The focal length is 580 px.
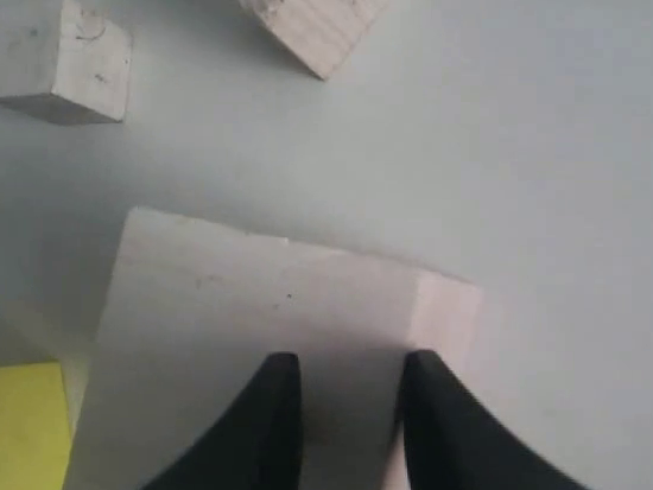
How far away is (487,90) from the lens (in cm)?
20.1

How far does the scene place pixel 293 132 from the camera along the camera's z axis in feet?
0.755

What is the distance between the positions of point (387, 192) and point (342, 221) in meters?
0.020

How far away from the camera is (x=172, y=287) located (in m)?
0.133

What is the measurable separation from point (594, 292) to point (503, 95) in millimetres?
72

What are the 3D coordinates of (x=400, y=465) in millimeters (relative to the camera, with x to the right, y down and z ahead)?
(16, 46, 123)

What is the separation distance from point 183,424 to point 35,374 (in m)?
0.147

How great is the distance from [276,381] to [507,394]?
0.110 metres

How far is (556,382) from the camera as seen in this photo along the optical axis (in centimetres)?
18.1

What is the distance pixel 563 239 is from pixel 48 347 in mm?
222

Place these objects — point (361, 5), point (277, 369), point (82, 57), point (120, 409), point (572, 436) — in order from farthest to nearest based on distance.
point (82, 57) → point (361, 5) → point (572, 436) → point (120, 409) → point (277, 369)

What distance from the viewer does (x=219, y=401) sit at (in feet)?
0.417

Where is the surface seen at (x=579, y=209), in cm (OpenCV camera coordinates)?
(8.1, -1.1, 18.4)

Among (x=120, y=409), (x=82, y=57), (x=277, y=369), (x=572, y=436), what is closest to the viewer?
(x=277, y=369)

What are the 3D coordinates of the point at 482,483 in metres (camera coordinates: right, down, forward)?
(0.019, 0.029, 0.071)

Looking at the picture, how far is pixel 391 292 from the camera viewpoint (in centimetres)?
11.8

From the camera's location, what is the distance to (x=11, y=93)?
0.241 meters

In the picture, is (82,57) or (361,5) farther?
(82,57)

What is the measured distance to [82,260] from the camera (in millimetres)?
266

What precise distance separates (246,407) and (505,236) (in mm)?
126

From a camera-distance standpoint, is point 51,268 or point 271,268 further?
point 51,268

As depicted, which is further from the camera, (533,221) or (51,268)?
(51,268)

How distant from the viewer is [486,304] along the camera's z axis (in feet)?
0.632
